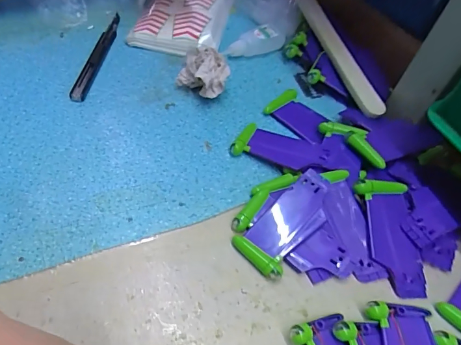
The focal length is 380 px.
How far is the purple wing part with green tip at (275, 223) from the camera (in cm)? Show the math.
Edges: (249, 262), (328, 183)
Actual size parallel to the image plane ≈ 8.6 cm
Size in pixels = √((328 - 249)² + (262 - 183)²) = 112 px
Depth = focal length · actual size / size in pixels = 380 · 8.6 / 112 = 29.2 cm
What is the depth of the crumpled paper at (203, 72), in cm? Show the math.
Edges: (218, 52), (199, 95)
Actual size parallel to the image plane ≈ 4.8 cm
Size in pixels = √((218 - 199)² + (95 - 52)²) = 47 px
Depth = focal length · actual size / size in pixels = 380 · 4.8 / 47 = 38.8 cm
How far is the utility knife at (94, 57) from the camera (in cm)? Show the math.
Edges: (118, 13), (74, 102)
Actual size parallel to the image plane ≈ 11.3 cm
Size in pixels = √((118 - 74)² + (102 - 13)²) = 99 px
Depth = focal length · actual size / size in pixels = 380 · 11.3 / 99 = 43.4 cm
